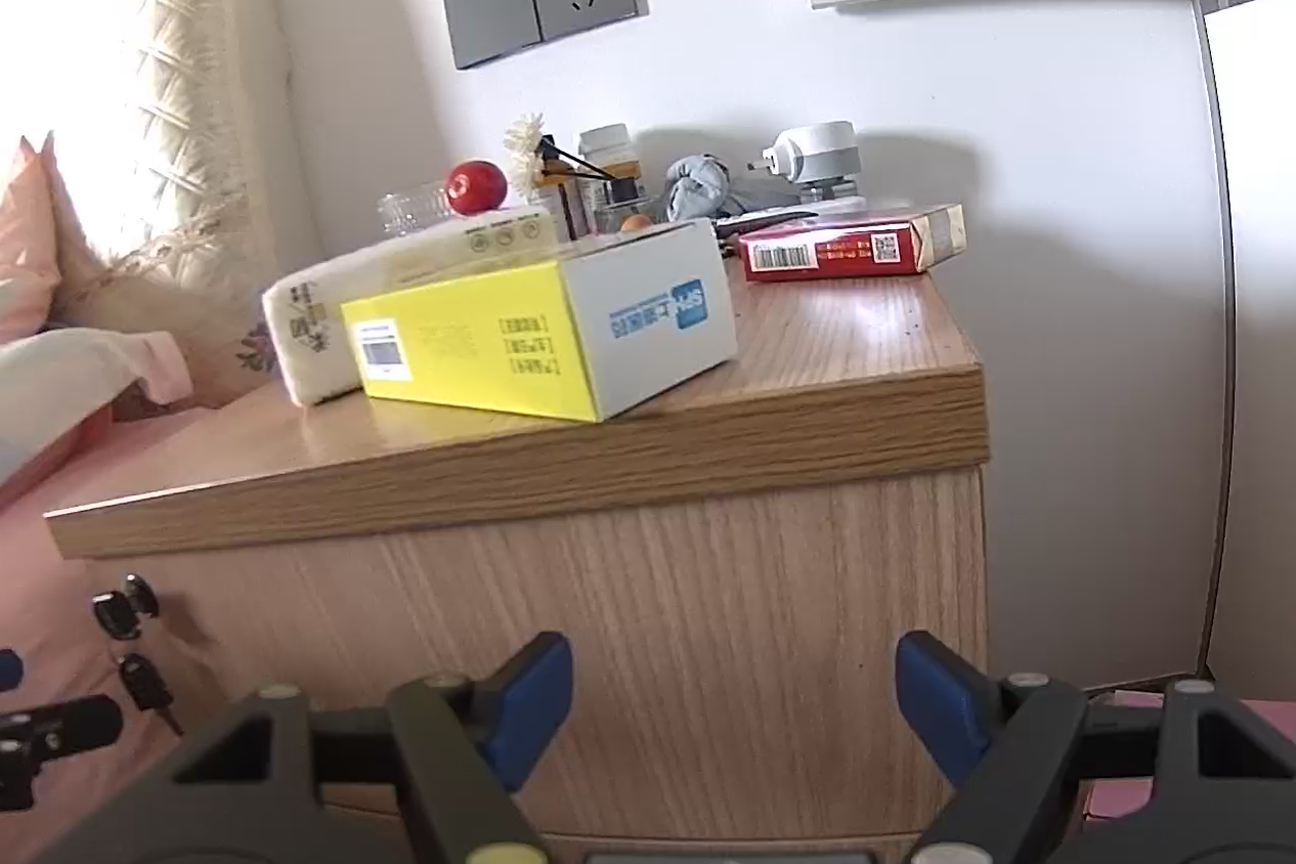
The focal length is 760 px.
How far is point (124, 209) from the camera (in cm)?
53.1
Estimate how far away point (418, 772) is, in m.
0.07
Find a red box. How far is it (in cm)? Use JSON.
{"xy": [852, 242], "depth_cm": 29.1}
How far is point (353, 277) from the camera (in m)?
0.29
